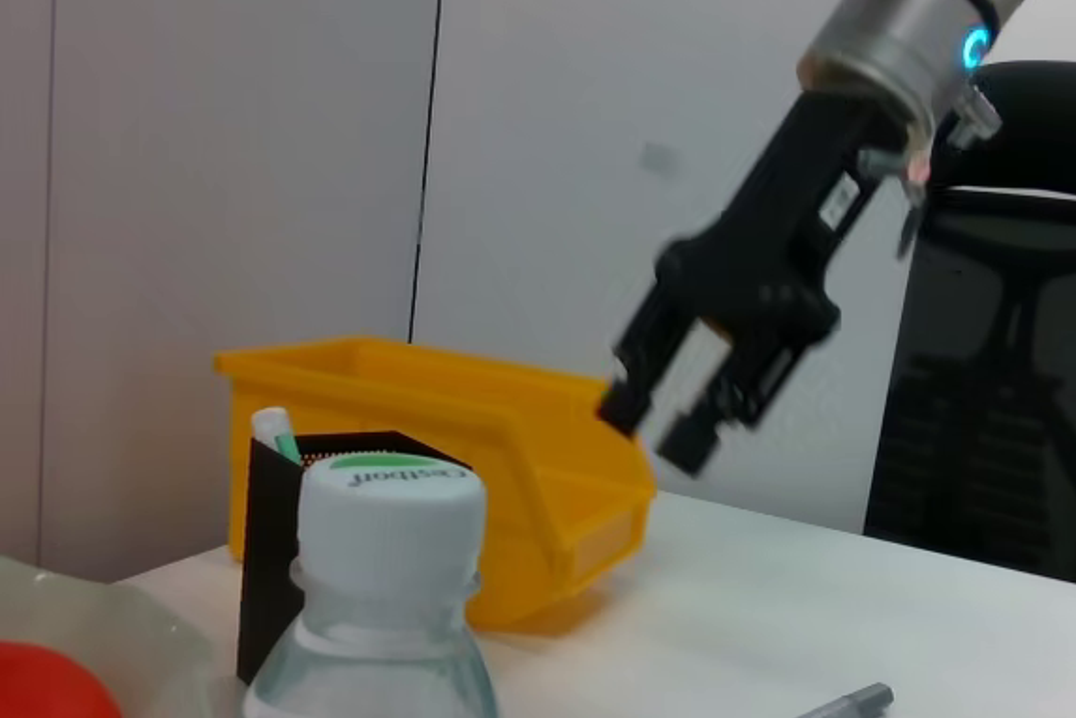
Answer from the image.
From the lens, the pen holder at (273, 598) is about 47.6 centimeters away.
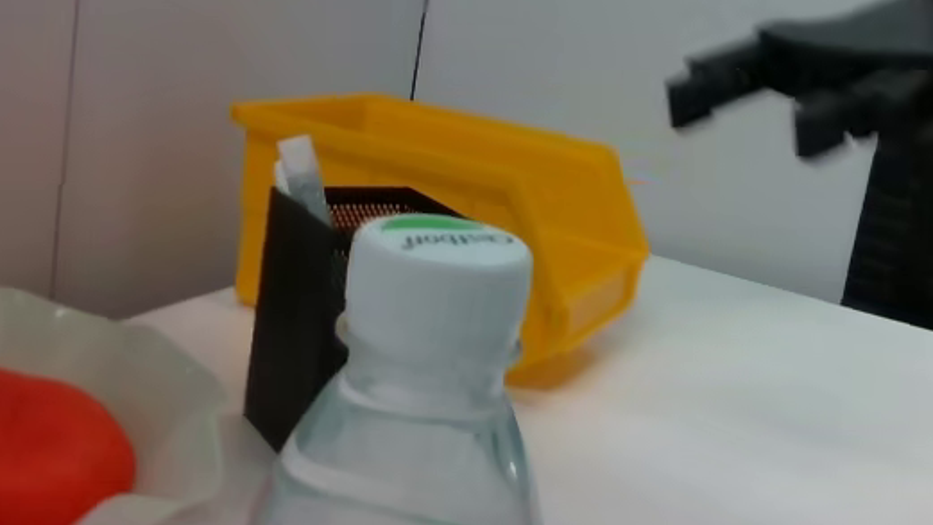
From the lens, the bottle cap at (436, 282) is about 17.7 centimeters away.
